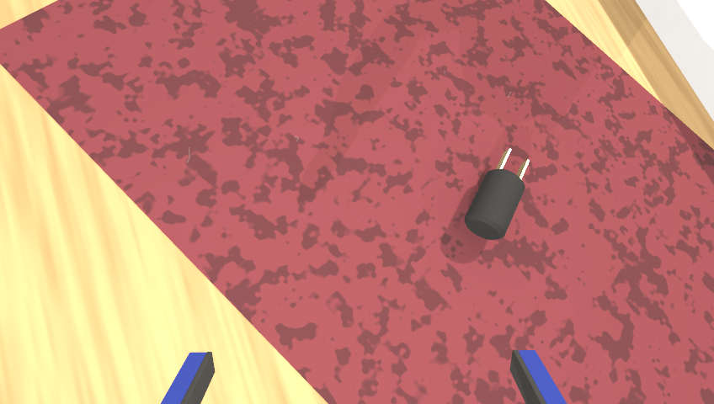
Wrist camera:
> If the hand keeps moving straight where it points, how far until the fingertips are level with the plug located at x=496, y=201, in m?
0.089 metres
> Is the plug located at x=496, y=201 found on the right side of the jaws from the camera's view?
yes
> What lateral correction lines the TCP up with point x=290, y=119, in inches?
left 1.6 inches
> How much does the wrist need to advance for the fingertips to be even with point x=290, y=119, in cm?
11.7 centimetres
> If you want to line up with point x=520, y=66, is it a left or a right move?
right
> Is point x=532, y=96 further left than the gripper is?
no
